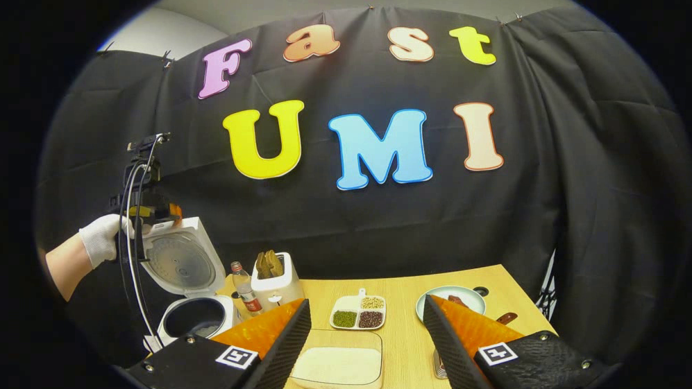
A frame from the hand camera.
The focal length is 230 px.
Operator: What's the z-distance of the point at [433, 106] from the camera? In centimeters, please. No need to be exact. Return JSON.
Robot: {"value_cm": 74}
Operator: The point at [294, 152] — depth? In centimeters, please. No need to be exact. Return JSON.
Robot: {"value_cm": 80}
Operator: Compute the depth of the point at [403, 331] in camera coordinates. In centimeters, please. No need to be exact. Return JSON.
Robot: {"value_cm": 46}
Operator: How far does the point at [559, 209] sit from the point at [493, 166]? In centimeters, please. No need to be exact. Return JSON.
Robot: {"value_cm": 38}
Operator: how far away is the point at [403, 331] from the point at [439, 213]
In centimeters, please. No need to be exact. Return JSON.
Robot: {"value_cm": 50}
